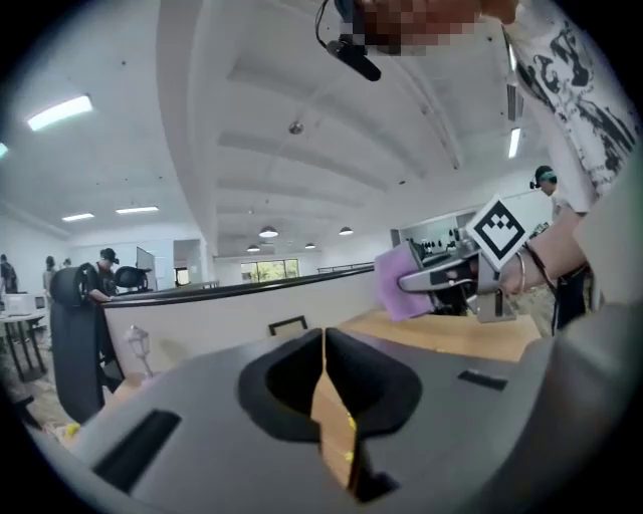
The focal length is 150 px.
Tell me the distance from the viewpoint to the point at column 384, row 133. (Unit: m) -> 2.51 m
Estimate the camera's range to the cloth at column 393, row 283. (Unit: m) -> 0.23 m
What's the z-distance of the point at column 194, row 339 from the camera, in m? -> 0.37 m
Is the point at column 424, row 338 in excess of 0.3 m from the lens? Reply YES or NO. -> YES
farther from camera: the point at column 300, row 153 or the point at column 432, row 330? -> The point at column 300, row 153
